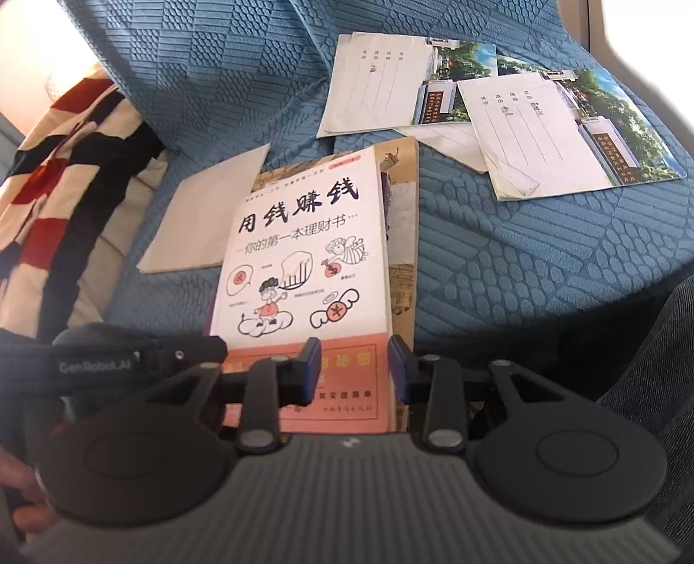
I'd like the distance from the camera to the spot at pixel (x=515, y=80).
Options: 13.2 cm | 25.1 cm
25.1 cm
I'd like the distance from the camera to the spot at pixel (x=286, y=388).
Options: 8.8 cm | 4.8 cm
8.8 cm
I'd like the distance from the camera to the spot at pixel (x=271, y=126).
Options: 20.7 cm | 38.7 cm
38.7 cm
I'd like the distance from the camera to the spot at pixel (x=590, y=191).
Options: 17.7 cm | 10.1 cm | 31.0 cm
17.7 cm
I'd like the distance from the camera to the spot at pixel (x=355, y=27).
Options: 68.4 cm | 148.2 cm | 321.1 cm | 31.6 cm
31.6 cm
